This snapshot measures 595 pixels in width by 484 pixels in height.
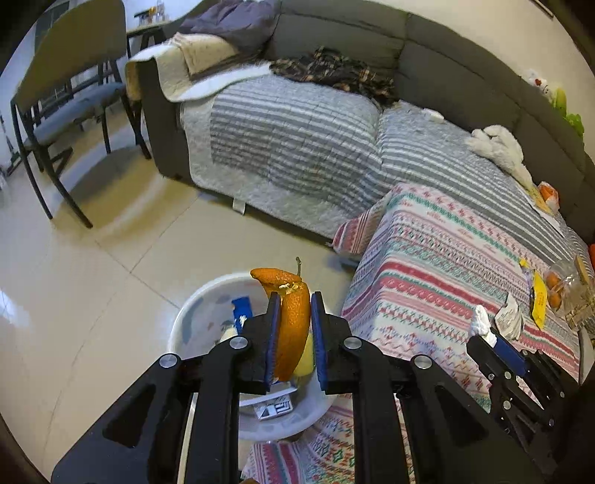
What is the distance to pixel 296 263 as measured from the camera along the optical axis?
25.03 inches

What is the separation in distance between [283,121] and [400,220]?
31.4 cm

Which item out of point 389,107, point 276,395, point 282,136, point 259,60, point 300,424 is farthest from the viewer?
point 259,60

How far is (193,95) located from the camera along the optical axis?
46.1cm

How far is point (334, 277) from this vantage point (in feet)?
2.050

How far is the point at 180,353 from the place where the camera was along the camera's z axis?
0.198 m

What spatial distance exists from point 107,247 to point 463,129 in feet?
4.404

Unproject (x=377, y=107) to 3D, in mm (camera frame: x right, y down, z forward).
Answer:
(236, -402, 563)

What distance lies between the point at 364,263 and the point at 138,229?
69.2 cm

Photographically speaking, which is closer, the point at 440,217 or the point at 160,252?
the point at 440,217

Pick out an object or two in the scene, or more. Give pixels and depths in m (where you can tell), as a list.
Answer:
- curled orange peel (292,320): 0.114 m
- tiled floor (74,279)
- bag (556,289)
- white trash bin (186,317): 0.217 m

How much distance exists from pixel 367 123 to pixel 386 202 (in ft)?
0.593

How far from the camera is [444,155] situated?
40.9cm

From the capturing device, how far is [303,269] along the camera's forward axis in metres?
0.628

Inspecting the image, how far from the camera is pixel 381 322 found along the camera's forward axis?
23.6 centimetres

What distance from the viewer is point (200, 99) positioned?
464 millimetres

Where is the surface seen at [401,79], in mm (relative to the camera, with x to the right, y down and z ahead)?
(392, -616, 634)

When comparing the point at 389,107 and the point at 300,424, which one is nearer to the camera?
the point at 300,424
